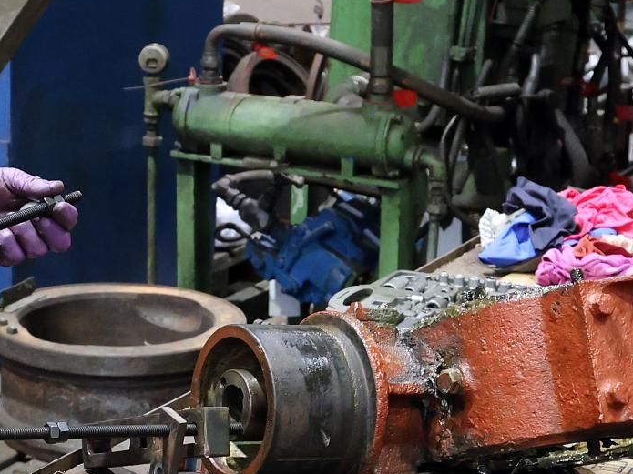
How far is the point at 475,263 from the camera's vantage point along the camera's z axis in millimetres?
2447

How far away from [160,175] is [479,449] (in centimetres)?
222

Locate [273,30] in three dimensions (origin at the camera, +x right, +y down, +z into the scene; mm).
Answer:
(-91, -442, 3353)

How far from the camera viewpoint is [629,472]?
71.4 inches

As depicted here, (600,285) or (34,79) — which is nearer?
(600,285)

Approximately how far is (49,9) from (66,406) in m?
1.34

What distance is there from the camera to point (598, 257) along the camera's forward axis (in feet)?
7.45

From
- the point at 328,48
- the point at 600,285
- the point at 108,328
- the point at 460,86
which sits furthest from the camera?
the point at 460,86

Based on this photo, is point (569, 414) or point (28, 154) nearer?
point (569, 414)

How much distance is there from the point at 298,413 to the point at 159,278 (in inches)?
87.6

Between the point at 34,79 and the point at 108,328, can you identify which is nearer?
the point at 108,328

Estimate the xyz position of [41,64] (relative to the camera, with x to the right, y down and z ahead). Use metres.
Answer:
(-0.60, -0.38, 3.38)

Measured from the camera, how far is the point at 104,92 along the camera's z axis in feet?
11.7

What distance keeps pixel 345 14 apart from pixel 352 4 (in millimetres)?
36

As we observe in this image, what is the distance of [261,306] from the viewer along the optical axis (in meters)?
4.04

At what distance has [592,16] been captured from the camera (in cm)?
410

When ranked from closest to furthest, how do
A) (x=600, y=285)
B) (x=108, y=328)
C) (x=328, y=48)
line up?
(x=600, y=285) → (x=108, y=328) → (x=328, y=48)

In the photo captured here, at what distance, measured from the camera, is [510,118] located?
12.5ft

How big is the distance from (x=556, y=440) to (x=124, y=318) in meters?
1.20

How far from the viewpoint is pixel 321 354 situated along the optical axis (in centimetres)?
158

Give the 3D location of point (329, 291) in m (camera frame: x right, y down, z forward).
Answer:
(0.03, 0.12, 3.41)

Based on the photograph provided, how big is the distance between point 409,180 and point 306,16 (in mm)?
3294

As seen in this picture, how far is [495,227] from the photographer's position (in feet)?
8.09
